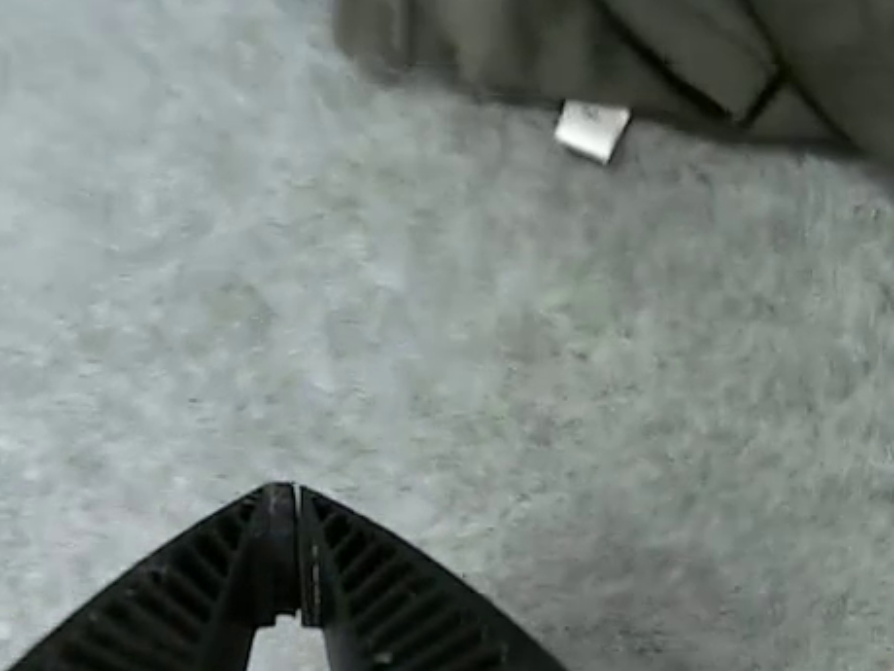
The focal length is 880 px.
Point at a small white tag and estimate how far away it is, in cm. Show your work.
Position in the image: (589, 127)
Opposite edges: (559, 114), (619, 138)
Size in pixels = √((619 − 559)² + (138 − 114)²) = 65 px
True size ≈ 1.6 cm
Distance = focal length × true size / size in pixels = 880 × 1.6 / 65 = 21.7 cm
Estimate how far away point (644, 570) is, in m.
0.238
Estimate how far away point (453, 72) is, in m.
0.217
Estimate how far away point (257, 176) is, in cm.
22.1
